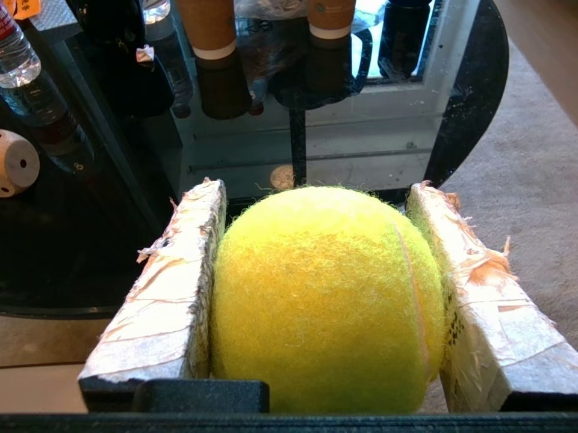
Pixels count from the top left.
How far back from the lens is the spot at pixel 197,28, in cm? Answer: Somewhere near 48.1 centimetres.
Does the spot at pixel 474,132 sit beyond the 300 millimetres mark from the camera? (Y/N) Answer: Y.
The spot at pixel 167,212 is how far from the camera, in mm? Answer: Maybe 373 millimetres.
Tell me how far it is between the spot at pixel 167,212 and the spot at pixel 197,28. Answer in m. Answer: Best guess: 0.257 metres.
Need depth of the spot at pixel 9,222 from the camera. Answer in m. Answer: Maybe 0.372 metres.
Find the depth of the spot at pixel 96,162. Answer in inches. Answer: The depth is 16.4 inches.
